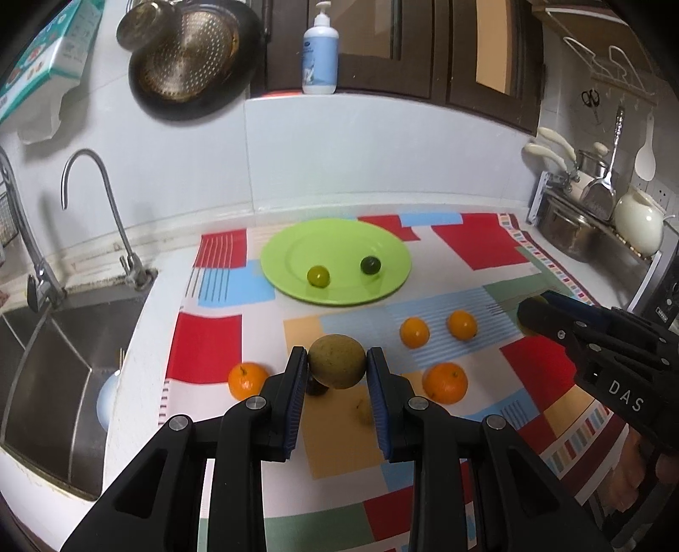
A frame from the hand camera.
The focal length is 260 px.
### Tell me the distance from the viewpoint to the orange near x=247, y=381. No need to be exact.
~200 millimeters.

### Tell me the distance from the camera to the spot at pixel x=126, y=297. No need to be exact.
~340 millimeters.

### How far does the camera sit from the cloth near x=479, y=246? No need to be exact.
~450 millimeters.

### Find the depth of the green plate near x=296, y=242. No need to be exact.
~413 millimeters.

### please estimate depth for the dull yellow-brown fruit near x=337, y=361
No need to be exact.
~111 millimeters.

